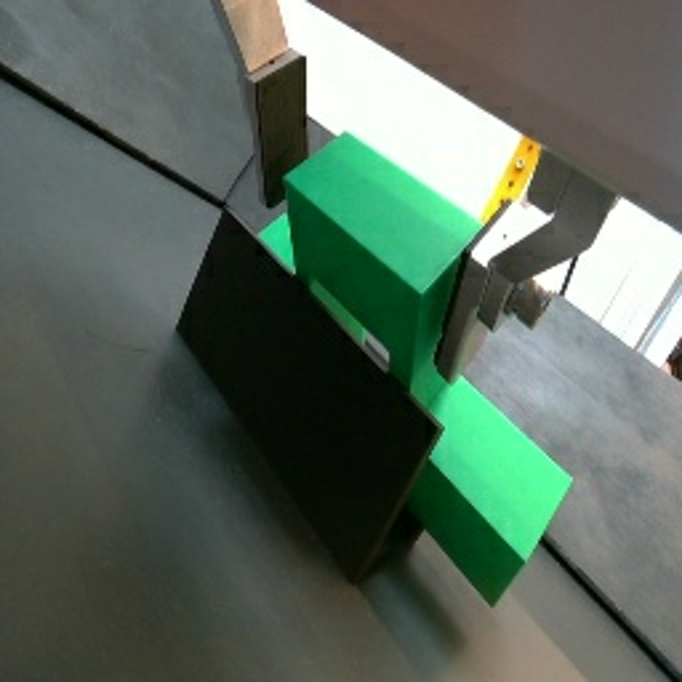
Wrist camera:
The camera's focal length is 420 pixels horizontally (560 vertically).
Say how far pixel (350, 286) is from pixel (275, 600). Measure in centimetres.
I'd say 7.2 centimetres.
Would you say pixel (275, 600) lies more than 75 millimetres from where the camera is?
yes
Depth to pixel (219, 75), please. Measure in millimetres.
Looks like 529 millimetres.
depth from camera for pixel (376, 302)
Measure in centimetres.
It's 12.7 centimetres away.
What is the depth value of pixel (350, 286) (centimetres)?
13.3 centimetres.
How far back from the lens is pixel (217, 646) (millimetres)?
Estimated at 91 millimetres.
